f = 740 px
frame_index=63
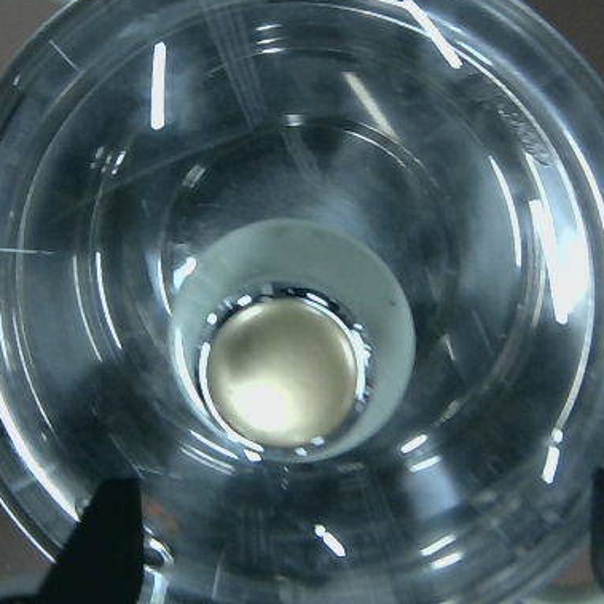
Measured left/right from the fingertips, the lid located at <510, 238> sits 7 cm to the right.
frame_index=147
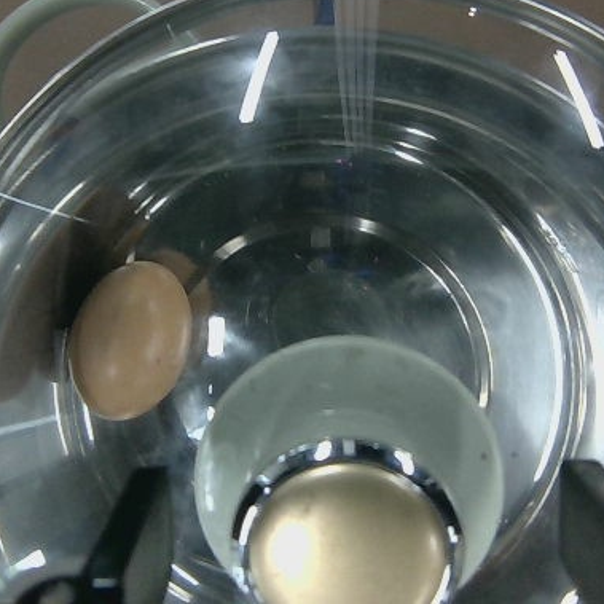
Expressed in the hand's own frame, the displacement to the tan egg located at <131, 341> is 7 cm to the left, 1 cm up and 10 cm forward.
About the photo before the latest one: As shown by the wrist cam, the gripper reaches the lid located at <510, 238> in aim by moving up.
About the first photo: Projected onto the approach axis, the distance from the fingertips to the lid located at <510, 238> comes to 13 cm.
